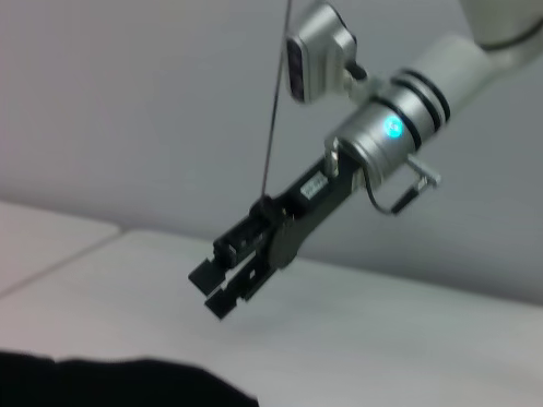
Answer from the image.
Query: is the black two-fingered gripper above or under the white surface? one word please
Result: above
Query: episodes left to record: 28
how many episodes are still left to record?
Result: there are 28 episodes left to record.
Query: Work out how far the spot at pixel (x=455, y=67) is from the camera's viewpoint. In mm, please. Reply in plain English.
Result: Maybe 529 millimeters.
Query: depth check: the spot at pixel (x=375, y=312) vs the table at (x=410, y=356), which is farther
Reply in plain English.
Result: The spot at pixel (x=375, y=312) is more distant.
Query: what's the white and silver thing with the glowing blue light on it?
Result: a robot arm
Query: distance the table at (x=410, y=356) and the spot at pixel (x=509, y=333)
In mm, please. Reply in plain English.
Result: About 148 millimeters, straight-line.
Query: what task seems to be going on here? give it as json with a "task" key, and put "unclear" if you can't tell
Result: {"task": "unclear"}
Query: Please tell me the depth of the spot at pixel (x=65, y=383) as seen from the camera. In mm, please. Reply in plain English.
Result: Estimated at 459 millimeters.
